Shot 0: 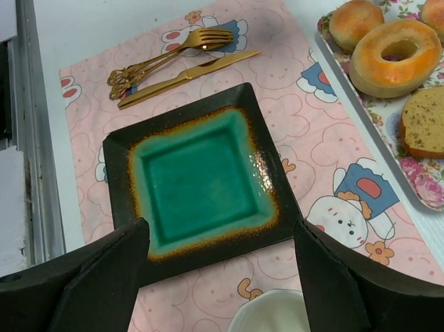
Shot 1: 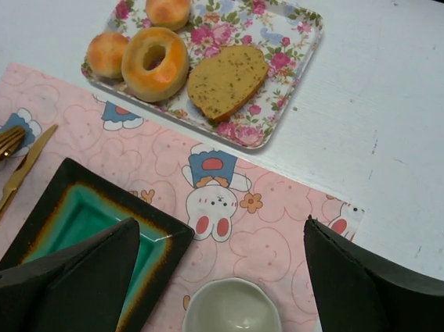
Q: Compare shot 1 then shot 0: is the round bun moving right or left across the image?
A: Right.
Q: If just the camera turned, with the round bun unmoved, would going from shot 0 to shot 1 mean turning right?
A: Yes.
